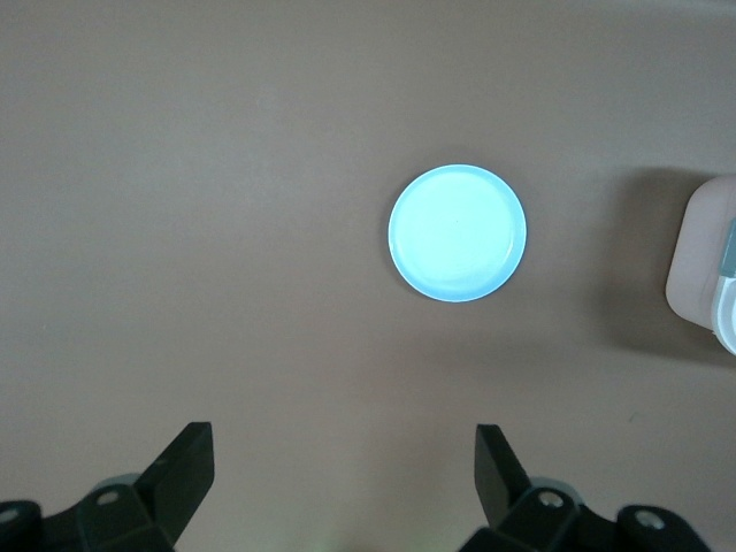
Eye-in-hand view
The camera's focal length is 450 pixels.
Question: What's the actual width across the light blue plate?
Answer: 18.6 cm

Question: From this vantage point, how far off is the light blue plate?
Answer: 61.7 cm

